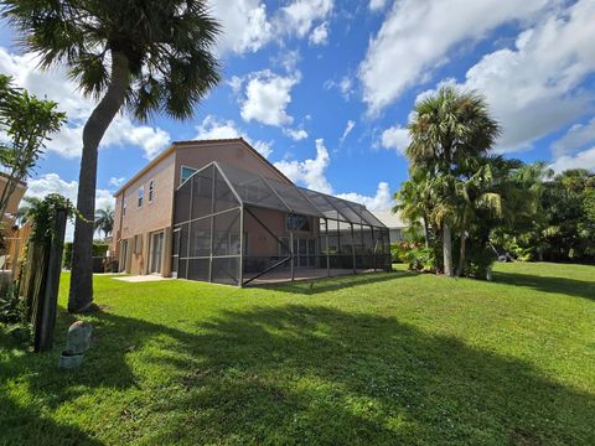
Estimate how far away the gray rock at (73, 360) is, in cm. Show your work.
Edges: (59, 360), (83, 361)
Physical span ≈ 26.2 cm
Span in pixels = √((83 − 59)² + (361 − 360)²) = 24 px
Focal length ≈ 280 px
Distance from the camera = focal length × physical span ÷ span in pixels = 280 × 26.2 ÷ 24 = 305.7 cm
